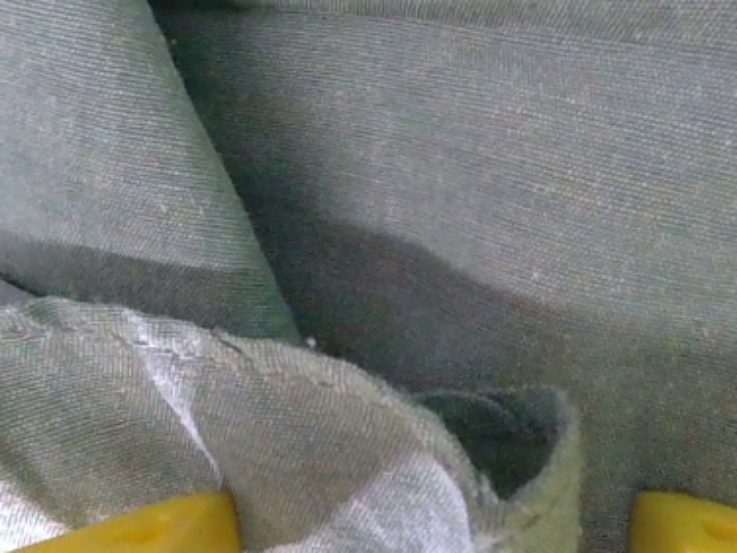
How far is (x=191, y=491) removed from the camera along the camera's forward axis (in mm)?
96

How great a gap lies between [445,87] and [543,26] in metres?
0.01

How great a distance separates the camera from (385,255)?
0.10 meters

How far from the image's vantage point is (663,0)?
75 millimetres

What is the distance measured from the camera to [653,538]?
0.08m

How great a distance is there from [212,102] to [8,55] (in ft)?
0.08

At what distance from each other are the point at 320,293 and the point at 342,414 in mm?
22

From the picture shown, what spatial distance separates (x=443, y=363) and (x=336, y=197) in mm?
25

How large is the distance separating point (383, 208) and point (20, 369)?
0.05 metres

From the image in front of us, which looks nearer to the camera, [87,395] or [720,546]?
[720,546]

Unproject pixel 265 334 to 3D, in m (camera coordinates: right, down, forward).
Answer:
(-0.013, 0.007, 0.098)

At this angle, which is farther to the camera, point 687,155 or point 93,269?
point 93,269

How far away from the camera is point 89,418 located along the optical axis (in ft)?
0.31

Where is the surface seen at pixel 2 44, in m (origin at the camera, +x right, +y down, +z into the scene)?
(-0.042, -0.027, 0.090)

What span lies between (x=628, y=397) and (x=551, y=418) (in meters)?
0.01

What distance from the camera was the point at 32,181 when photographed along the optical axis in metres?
0.10

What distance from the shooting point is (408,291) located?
98mm

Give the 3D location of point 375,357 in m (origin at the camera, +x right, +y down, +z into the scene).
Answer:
(0.001, 0.011, 0.102)

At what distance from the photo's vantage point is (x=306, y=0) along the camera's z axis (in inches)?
3.60

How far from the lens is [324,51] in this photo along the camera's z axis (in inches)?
3.70
